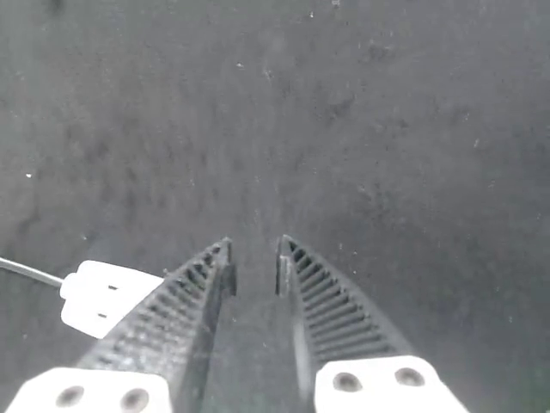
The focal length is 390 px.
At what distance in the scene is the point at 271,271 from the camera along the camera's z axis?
0.17 metres

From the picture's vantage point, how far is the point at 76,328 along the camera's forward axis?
0.16 metres

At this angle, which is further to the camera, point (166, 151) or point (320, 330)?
point (166, 151)

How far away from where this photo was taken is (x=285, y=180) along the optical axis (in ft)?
0.61

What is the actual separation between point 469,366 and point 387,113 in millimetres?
116

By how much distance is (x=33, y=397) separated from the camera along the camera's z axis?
0.07m

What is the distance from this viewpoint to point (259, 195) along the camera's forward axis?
0.606ft

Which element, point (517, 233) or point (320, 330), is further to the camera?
point (517, 233)

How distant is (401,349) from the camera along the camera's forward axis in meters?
0.09

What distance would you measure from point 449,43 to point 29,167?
0.22 metres

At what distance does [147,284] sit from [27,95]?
0.437 ft

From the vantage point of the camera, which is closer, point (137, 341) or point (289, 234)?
point (137, 341)

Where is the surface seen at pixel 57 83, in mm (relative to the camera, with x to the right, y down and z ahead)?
(-115, -63, 212)

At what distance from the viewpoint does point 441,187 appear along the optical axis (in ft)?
0.58

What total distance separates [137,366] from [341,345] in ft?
0.14

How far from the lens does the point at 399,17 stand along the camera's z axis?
199mm

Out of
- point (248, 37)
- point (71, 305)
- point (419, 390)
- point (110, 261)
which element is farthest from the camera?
point (248, 37)

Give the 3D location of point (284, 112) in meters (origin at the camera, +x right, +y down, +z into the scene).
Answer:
(0.007, -0.044, 0.194)

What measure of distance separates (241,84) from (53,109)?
0.10 m

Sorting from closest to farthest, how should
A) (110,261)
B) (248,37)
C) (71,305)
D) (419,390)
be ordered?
1. (419,390)
2. (71,305)
3. (110,261)
4. (248,37)

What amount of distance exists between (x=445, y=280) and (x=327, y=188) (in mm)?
64

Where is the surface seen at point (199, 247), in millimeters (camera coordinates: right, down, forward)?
(-33, 22, 182)

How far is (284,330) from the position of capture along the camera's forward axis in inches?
6.64
